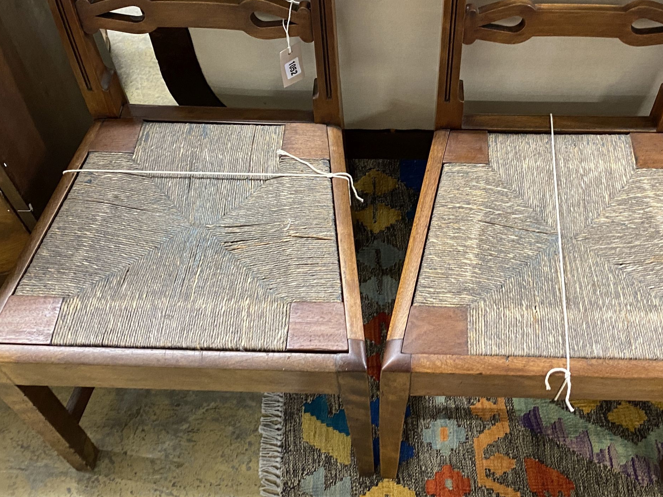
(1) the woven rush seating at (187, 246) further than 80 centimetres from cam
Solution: Yes
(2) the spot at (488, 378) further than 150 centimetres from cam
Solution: No
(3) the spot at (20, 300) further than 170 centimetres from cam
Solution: No
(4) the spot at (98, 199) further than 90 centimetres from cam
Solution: Yes
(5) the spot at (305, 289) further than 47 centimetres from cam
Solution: Yes
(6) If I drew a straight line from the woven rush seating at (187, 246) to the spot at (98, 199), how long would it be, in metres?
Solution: ~0.156 metres
